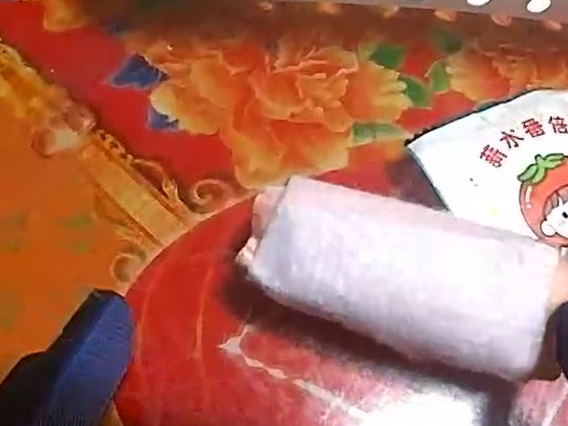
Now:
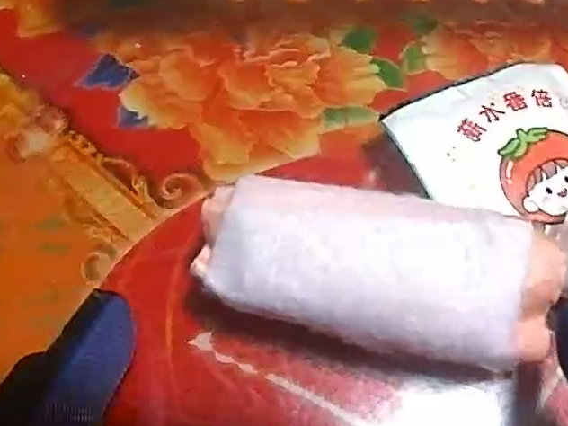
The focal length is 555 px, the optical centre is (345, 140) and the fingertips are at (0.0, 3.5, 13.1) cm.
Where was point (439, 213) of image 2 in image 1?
[468, 228]
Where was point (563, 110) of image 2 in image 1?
out of view
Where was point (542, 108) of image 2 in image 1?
[558, 134]
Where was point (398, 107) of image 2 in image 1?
[425, 131]
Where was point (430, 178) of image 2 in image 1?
[453, 201]
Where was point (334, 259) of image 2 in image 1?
[376, 261]
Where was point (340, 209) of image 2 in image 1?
[380, 215]
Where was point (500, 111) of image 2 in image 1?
[519, 138]
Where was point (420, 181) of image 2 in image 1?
[443, 204]
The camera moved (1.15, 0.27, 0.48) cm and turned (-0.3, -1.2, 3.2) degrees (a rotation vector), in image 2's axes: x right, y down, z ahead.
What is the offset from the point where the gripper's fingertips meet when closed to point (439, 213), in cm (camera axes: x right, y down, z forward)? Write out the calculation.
Same point in image 1: (468, 228)
Lens distortion: small
Corrected for the turn = (468, 228) rotated by (0.3, 1.2, -3.2) degrees = (485, 218)
Parallax in x = 485 − 439 = 46 px
Pixels from centre = 485 − 345 = 140 px
Depth = (focal length × move right − pixels from centre × move ahead) ÷ parallax = (555 × 1.15 − 140 × 0.48) ÷ 46 = (638.25 − 67.2) ÷ 46 = 571.05 ÷ 46 = 12.4 cm
Right of the camera = (x − centre x) × depth ÷ focal length = (439 − 345) × 12.4 ÷ 555 = 2.1 cm
Down from the camera = (y − centre y) × depth ÷ focal length = (213 − 140) × 12.4 ÷ 555 = 1.6 cm
From the fingertips = (right, down, depth) − fingertips = (2.1, 1.6, 12.4) − (0.0, 3.5, 13.1) = (2.1, -1.9, -0.7) cm
Between the fingers? no
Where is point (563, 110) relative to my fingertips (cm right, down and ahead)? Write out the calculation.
Same point in image 1: out of view, so can't triangulate
Estimated depth ≈ 15.6 cm
Right of the camera ≈ 6.5 cm
Down from the camera ≈ -0.9 cm
From the fingertips = (right, down, depth) − fingertips = (6.5, -0.9, 15.6) − (0.0, 3.5, 13.1) = (6.5, -4.4, 2.5) cm
Between the fingers? no
